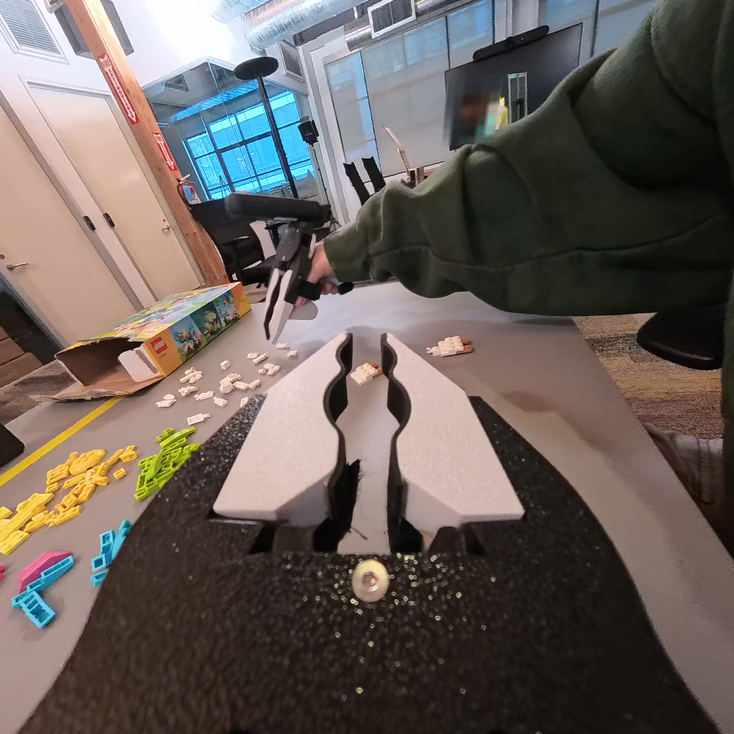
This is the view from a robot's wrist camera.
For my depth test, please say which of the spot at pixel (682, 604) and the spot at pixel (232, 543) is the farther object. the spot at pixel (682, 604)
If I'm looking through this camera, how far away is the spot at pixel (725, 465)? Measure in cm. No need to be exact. 19 centimeters
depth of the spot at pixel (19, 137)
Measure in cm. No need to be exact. 300 centimeters
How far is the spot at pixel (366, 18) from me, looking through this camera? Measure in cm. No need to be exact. 474 centimeters
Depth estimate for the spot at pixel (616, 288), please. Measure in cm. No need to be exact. 28 centimeters
